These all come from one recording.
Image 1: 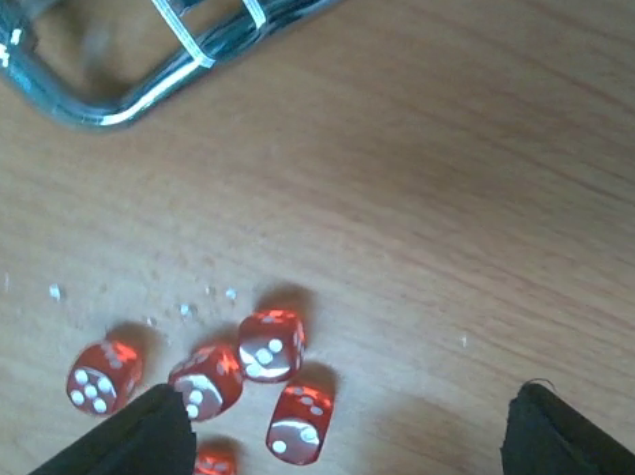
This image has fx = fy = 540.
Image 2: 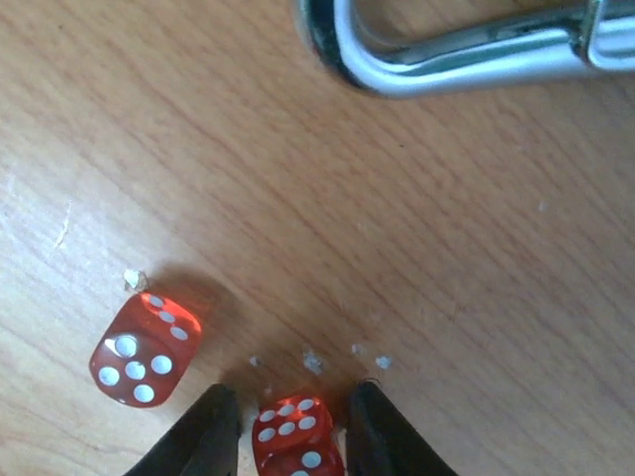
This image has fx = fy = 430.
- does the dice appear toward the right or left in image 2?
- left
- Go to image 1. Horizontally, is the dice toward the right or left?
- left
